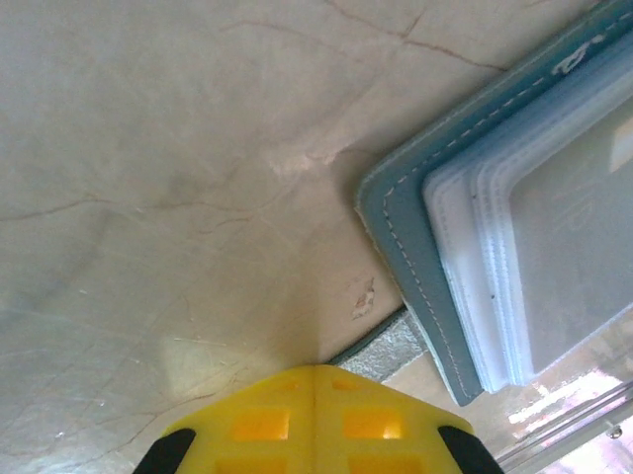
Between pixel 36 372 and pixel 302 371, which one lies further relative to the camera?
pixel 302 371

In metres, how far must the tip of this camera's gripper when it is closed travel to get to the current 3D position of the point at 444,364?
0.03

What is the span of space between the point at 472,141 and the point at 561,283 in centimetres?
4.3

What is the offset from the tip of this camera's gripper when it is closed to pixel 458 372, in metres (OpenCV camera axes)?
(0.038, 0.001, 0.010)

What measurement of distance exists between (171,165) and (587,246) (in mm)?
84

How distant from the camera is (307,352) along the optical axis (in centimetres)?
8.7

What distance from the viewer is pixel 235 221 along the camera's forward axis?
6.1 cm

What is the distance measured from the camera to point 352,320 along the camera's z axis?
0.286ft

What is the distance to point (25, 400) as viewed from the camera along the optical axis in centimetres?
6.4

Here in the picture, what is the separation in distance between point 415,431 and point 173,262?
0.155 ft

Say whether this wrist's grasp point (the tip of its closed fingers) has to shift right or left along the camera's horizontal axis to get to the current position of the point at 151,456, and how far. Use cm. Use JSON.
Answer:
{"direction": "left", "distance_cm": 2.4}

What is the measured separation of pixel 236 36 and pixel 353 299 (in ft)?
0.18

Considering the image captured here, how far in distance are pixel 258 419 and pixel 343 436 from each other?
0.02 metres

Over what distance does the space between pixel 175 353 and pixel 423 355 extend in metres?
0.06

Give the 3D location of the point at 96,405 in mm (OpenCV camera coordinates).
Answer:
(-39, 31, 71)

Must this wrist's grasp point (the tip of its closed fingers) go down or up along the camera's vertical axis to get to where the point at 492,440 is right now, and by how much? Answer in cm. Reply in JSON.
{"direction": "down", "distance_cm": 6.5}

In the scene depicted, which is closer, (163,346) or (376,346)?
(163,346)

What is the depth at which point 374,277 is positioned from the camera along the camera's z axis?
0.08 meters

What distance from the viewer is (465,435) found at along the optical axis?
0.198 ft

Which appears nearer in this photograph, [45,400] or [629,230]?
[45,400]

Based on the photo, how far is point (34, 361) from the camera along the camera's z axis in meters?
0.06

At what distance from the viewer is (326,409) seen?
69 millimetres

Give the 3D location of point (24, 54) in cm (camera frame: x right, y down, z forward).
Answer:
(-2.9, -1.9, 3.9)

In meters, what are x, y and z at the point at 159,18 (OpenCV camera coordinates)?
(-0.017, -0.024, 0.042)

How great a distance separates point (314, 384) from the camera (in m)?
0.08
